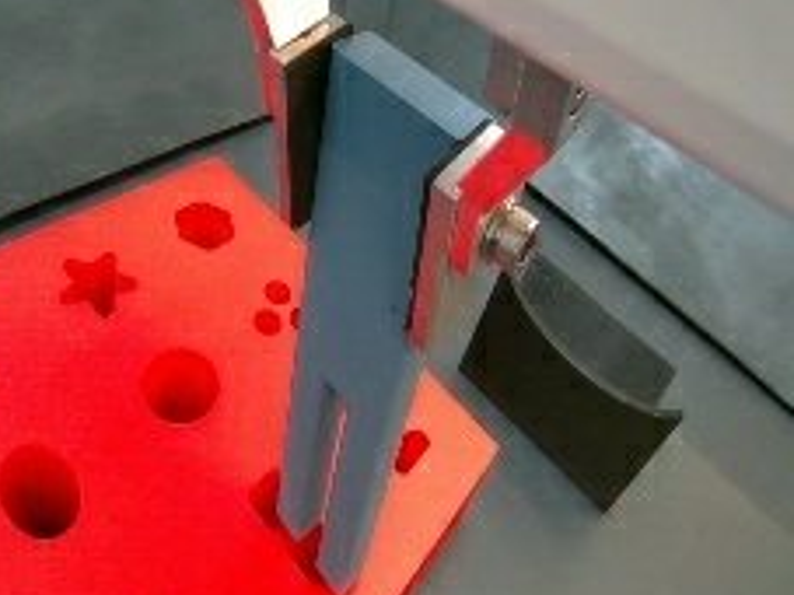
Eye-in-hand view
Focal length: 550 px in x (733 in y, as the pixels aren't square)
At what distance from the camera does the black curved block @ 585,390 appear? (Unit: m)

Approximately 0.325 m.

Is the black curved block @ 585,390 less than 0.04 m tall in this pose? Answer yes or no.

No.

